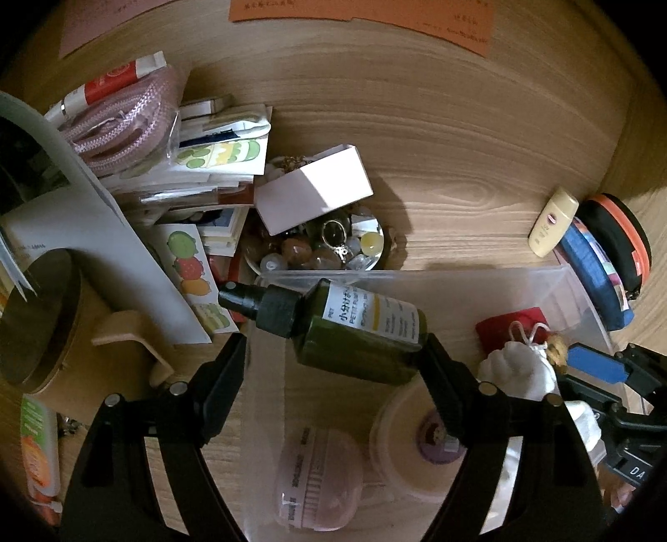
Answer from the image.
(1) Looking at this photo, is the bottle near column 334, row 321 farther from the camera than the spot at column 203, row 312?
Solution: No.
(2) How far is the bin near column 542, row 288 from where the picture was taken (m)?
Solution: ~0.176 m.
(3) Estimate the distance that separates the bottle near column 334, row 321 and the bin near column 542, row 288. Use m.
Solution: ~0.206 m.
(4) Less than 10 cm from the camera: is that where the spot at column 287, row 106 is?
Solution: No.
